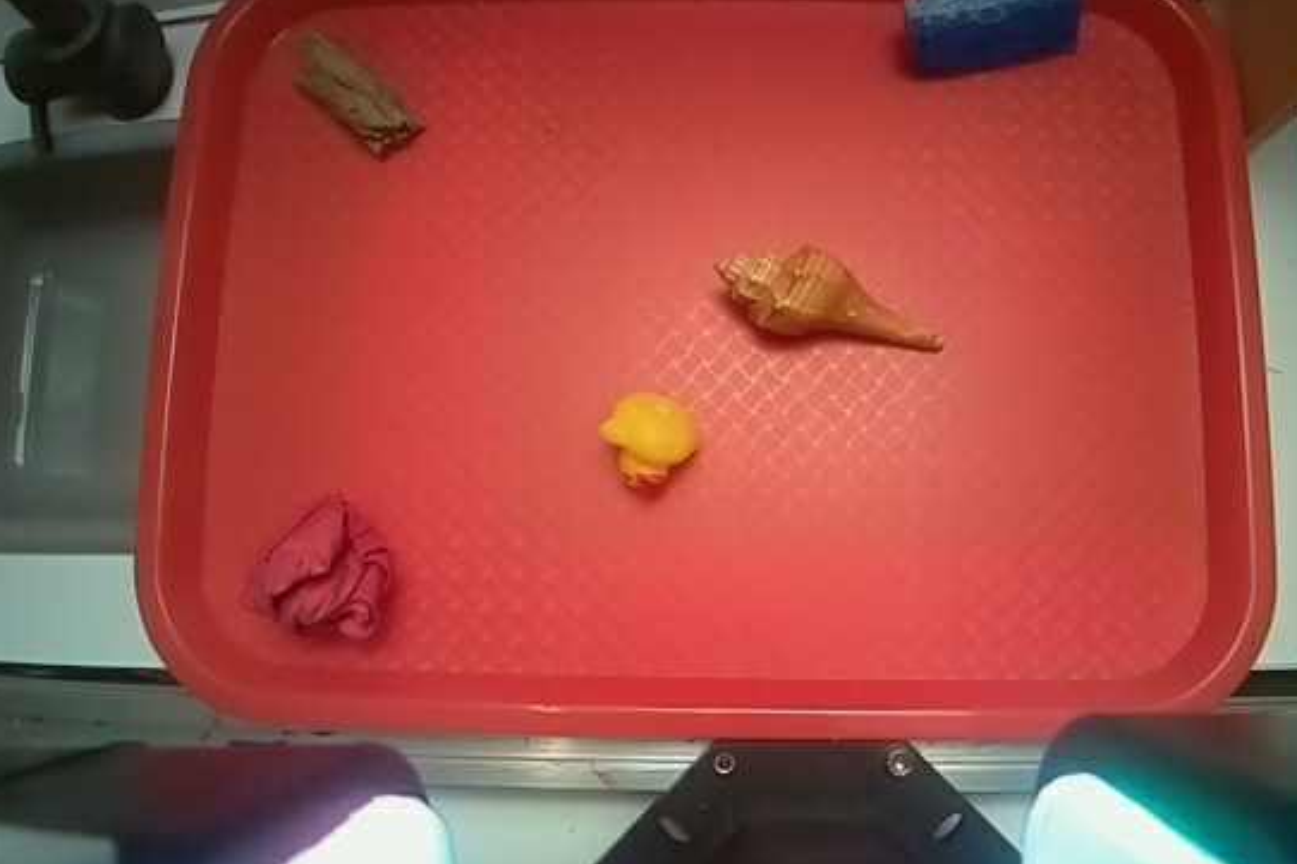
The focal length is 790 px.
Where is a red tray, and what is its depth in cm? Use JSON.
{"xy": [704, 695], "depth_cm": 28.7}
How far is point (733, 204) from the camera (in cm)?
31.4
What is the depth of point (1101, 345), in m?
0.308
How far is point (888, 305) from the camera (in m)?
0.309
